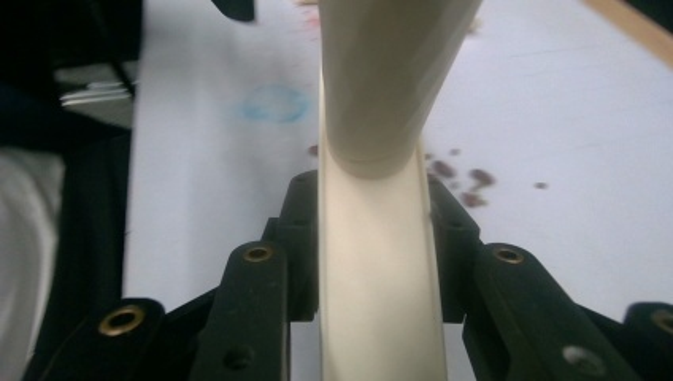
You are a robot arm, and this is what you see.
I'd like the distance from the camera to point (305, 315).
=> 0.077 m
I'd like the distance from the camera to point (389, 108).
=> 0.072 m
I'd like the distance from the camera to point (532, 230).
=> 0.222 m
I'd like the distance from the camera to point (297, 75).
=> 0.299 m
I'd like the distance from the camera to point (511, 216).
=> 0.227 m
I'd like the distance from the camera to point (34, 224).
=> 0.238 m
